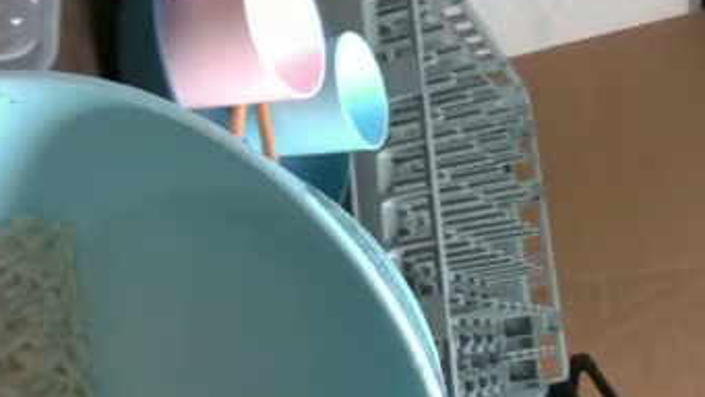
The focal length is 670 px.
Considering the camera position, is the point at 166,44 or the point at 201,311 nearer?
the point at 201,311

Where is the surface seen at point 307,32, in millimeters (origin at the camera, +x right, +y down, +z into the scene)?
(-24, -94, 393)

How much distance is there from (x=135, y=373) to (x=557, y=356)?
0.84 m

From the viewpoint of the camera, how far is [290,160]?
0.48 meters

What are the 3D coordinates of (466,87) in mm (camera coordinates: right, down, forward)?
(137, -131, 795)

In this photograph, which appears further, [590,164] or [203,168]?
[590,164]

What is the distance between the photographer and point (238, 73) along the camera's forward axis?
0.35m

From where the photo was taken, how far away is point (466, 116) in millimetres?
782

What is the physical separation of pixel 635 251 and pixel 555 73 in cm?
33.6

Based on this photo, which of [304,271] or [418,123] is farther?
[418,123]

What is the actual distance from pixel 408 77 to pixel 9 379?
0.43 metres

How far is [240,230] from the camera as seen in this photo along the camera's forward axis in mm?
132

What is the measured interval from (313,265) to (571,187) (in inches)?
40.24

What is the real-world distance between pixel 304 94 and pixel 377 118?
0.11 meters

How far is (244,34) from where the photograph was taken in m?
0.33

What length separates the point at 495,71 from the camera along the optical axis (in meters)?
0.87

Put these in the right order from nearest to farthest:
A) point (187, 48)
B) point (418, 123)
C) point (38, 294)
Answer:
point (38, 294), point (187, 48), point (418, 123)

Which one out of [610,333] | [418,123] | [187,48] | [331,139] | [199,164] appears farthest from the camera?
[610,333]

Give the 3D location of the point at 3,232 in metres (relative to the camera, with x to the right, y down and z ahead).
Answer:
(-0.069, 0.007, 0.144)

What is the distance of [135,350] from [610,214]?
3.293 feet

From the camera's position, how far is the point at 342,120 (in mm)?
413

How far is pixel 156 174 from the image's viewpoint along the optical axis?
0.13 meters

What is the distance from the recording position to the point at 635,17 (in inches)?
41.59
